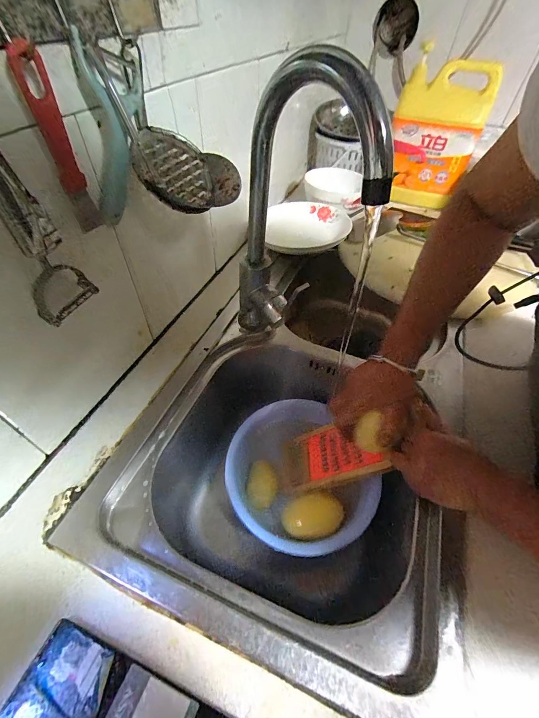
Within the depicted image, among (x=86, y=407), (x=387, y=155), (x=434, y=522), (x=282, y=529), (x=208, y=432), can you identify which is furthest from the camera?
(x=208, y=432)

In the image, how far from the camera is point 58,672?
23.4cm

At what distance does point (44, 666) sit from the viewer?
0.237 m

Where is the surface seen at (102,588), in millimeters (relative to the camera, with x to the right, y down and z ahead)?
(-147, 202, 278)

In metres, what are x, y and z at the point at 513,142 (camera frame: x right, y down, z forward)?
(0.228, -0.203, 0.295)

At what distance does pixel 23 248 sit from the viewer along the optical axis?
24.8 cm

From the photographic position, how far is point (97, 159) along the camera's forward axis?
0.300 meters

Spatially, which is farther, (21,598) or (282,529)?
(282,529)

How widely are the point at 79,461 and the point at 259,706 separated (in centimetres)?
27.3

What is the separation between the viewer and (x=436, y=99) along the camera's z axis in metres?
0.632

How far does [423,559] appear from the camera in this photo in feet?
1.033

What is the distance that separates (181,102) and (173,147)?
6.7 cm

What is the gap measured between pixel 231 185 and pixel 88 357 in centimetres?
25.1

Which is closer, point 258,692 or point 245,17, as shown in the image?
point 258,692

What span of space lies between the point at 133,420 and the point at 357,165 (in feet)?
2.462

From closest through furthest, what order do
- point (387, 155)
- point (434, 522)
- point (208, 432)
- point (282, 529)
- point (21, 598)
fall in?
point (387, 155)
point (21, 598)
point (434, 522)
point (282, 529)
point (208, 432)

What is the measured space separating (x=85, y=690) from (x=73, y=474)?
17.7 centimetres

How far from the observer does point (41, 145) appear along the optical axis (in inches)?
9.61

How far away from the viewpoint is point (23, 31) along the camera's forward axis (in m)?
0.214

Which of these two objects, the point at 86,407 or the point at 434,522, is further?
the point at 86,407

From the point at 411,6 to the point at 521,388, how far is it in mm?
975

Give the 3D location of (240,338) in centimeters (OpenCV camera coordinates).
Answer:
(-4.5, -3.2, 48.8)

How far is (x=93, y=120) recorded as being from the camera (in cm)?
28.0
